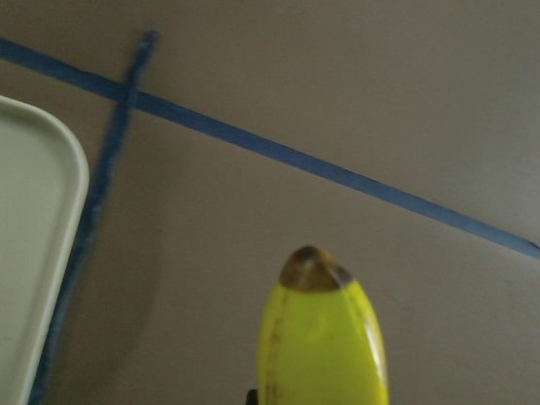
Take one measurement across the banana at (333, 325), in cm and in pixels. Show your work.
Real size ≈ 4.1 cm
Opposite edges: (261, 325), (378, 325)
Size in pixels = 378 - 261 = 117 px
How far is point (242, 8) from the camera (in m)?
0.27
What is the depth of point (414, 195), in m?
0.32
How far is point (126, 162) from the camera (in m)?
0.25
